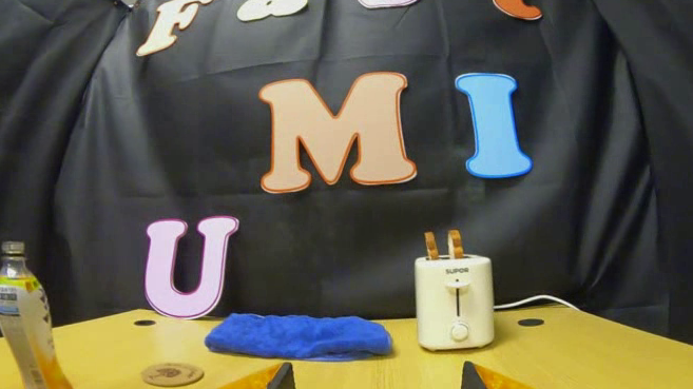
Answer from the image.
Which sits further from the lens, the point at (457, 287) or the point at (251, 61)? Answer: The point at (251, 61).
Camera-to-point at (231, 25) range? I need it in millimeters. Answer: 919 mm or so.
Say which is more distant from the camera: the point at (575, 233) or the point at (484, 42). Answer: The point at (484, 42), it's more distant.
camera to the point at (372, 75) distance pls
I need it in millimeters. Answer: Approximately 824 mm.
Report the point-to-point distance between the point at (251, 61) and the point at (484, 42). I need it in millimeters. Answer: It's about 666 mm.
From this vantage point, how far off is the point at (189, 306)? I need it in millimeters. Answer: 769 mm, roughly.
